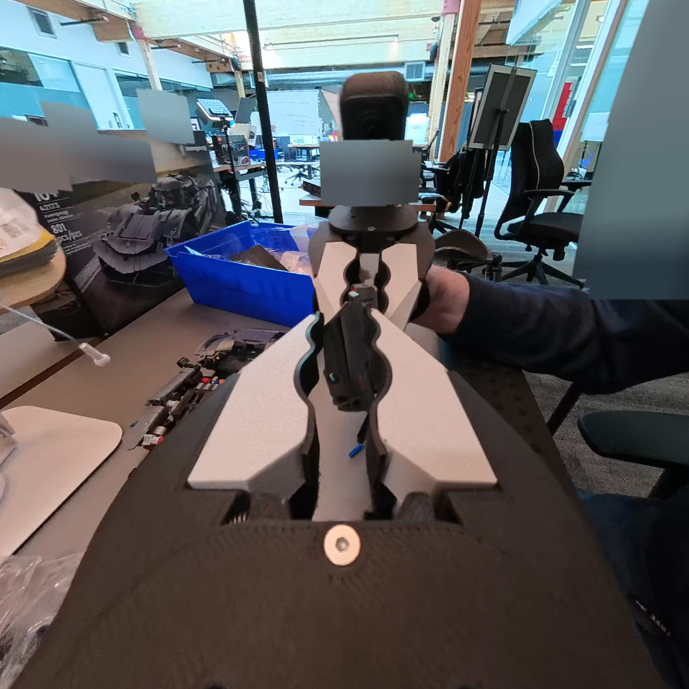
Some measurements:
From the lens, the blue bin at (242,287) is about 45.2 centimeters away.
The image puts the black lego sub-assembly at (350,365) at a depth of 14.6 centimeters.
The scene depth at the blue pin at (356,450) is 28.0 centimeters.
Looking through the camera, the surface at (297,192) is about 479.1 centimeters away.
